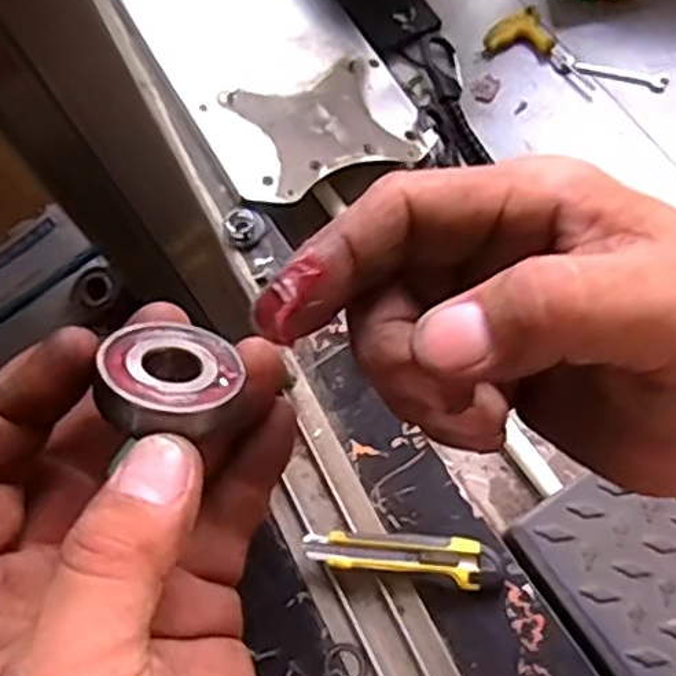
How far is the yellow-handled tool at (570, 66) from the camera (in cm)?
88.6
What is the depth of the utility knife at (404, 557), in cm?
66.5
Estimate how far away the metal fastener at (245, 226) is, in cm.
77.5
